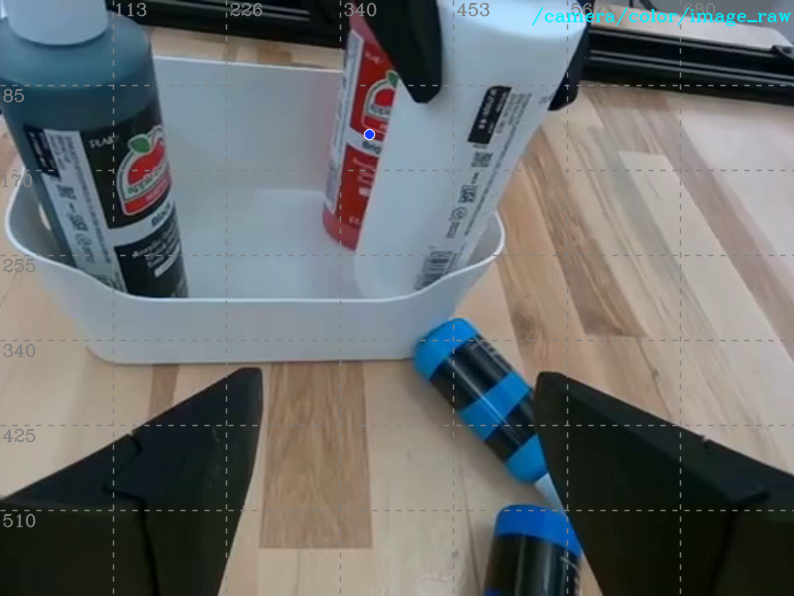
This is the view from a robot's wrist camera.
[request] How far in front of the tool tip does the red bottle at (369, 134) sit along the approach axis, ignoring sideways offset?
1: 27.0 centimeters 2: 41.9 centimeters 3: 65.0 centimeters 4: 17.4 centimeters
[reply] 4
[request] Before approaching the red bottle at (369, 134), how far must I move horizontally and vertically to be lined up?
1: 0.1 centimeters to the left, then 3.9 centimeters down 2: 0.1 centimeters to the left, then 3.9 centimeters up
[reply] 2
